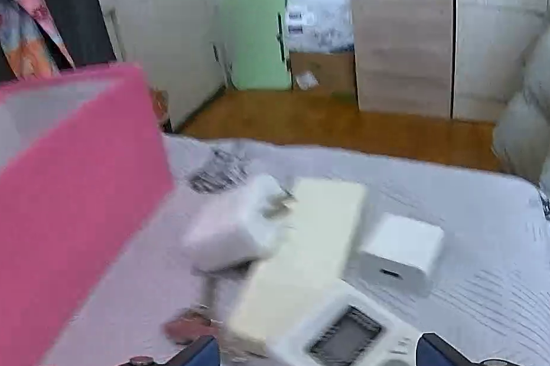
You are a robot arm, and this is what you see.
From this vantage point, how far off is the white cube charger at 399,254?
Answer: Approximately 25.2cm.
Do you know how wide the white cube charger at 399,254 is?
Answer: It's about 4.5cm across.
